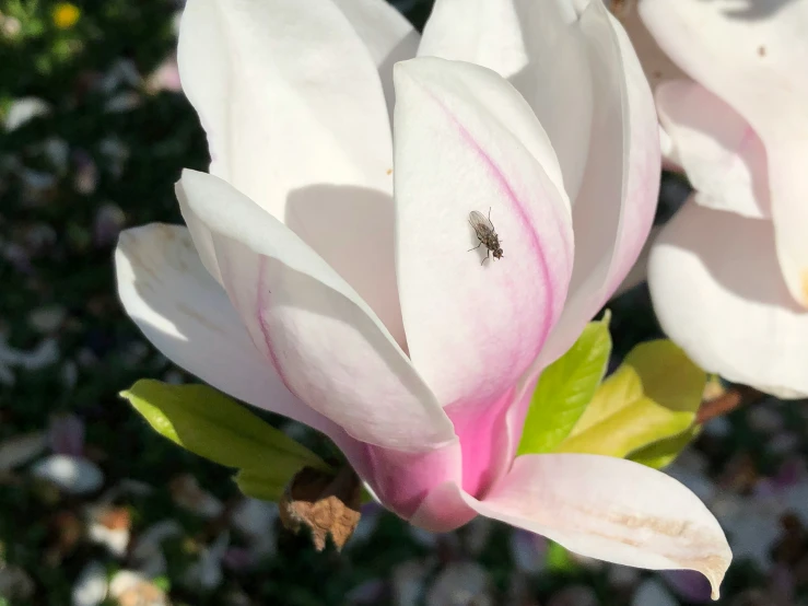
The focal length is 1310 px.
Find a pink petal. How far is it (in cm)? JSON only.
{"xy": [437, 232], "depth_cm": 17.9}
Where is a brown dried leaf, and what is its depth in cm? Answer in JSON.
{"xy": [323, 504], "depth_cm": 22.3}
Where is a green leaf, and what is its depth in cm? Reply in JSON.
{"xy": [219, 428], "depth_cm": 23.9}
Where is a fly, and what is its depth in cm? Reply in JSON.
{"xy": [486, 234], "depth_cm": 18.1}
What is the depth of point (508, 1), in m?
0.21
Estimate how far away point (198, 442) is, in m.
0.23
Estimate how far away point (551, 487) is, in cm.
21.0
